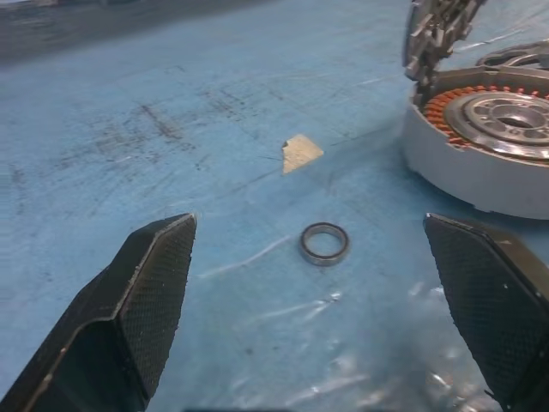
<question>How far is the small tan scrap at pixel (303, 151) from where the picture was taken, in centimeters?</question>
<answer>18.8 cm</answer>
<question>Measure the spot at (227, 240) to the small tan scrap at pixel (303, 151), straight line. Measure in centimeters.</question>
<answer>7.3 cm</answer>
<question>What's the depth of the spot at (325, 103) in this frame, in centimeters?</question>
<answer>22.6 cm</answer>
<question>which is deeper the spot at (505, 186) or the spot at (375, 34)</question>
<answer>the spot at (375, 34)</answer>
<question>The spot at (336, 189): how much farther than the spot at (228, 349), in centimeters?</question>
<answer>5.5 cm</answer>
<question>The spot at (227, 240) — depth, in centimeters?</question>
<answer>14.3 cm</answer>
<question>Any idea how far the spot at (228, 349) is from the spot at (505, 186), in centimeters?</question>
<answer>11.7 cm</answer>
<question>Compute the depth of the spot at (426, 376) in camera coordinates. Measure in centimeters.</question>
<answer>10.0 cm</answer>
